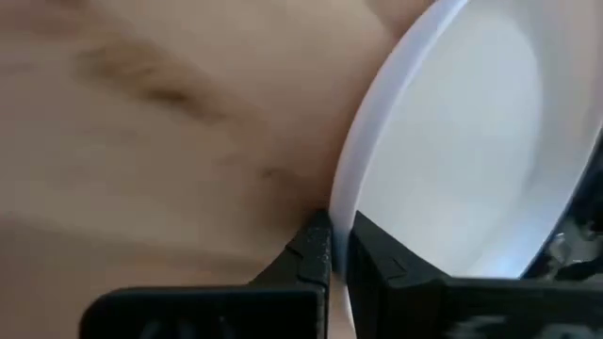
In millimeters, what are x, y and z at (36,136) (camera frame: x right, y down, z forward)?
(-58, -7, 64)

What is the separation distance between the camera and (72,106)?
6.6 cm

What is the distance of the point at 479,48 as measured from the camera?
120mm

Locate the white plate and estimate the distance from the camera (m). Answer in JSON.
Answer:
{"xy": [463, 150], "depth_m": 0.142}

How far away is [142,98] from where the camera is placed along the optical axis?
7.2 centimetres

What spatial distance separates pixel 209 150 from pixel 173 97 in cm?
1.7

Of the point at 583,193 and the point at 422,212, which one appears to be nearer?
the point at 422,212

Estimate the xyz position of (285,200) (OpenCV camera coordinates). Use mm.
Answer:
(-8, 10, 108)

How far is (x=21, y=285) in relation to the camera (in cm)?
7.3

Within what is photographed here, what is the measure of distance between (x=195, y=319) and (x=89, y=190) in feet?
0.185

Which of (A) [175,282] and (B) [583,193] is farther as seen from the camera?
(B) [583,193]

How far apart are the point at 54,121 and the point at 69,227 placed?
0.027 meters

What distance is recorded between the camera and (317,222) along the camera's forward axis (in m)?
0.091

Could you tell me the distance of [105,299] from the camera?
3.5 centimetres

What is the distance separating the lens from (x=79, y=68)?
6.4cm

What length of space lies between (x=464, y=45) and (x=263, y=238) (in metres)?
0.104

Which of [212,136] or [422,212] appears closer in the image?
[212,136]

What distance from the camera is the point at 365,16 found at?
0.317ft
